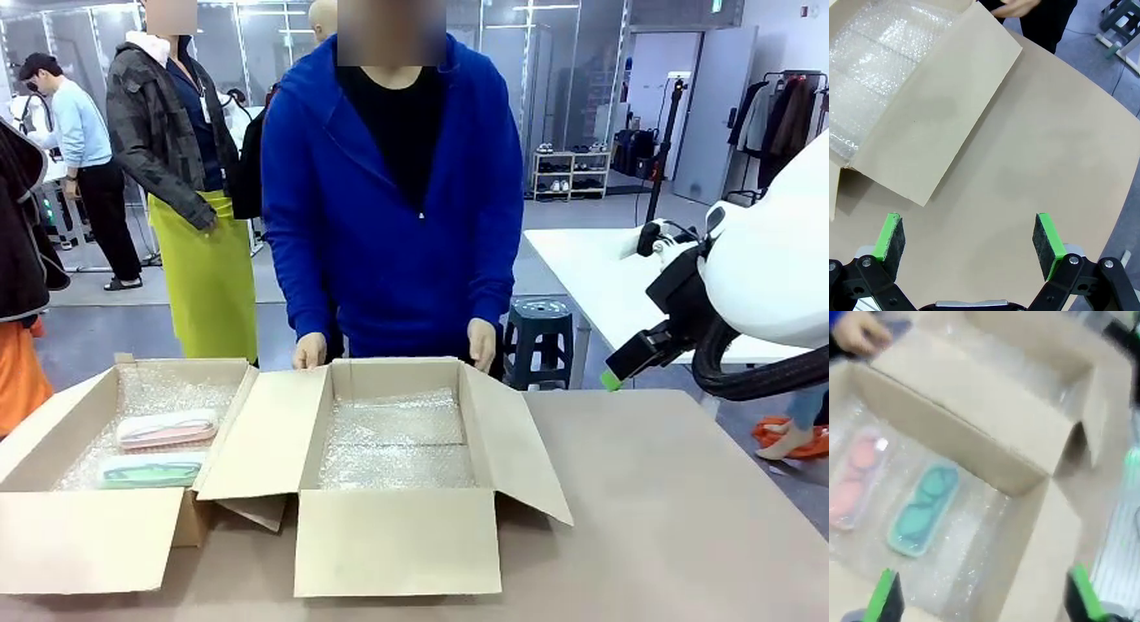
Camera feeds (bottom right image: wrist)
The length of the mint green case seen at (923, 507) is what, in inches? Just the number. 6.1
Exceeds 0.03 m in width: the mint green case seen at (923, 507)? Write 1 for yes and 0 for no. 1
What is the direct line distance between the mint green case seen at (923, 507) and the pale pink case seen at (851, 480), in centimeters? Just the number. 12.2
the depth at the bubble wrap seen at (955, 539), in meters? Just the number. 0.455
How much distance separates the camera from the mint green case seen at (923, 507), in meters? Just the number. 0.430
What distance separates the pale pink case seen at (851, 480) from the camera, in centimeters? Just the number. 43.0
